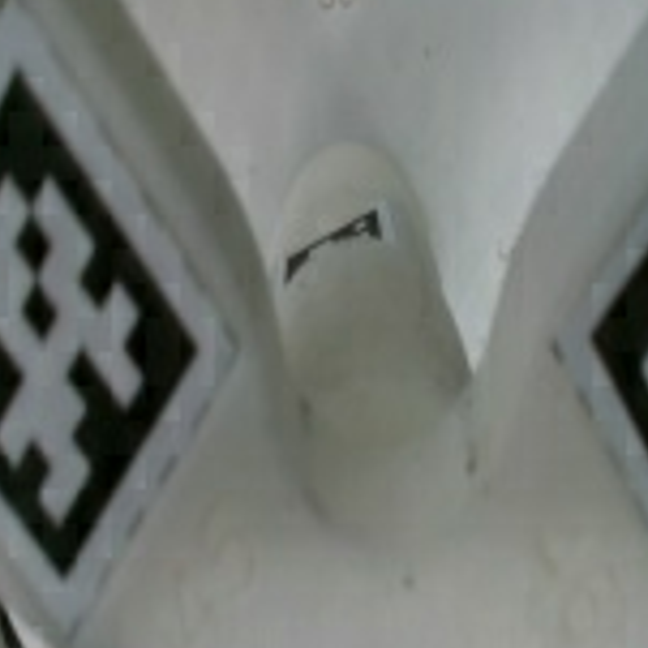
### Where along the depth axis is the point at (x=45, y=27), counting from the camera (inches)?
2.2

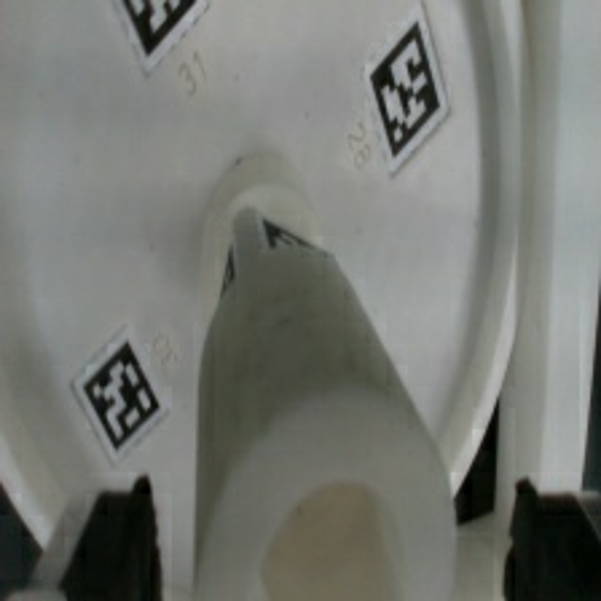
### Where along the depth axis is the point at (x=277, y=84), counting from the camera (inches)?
5.7

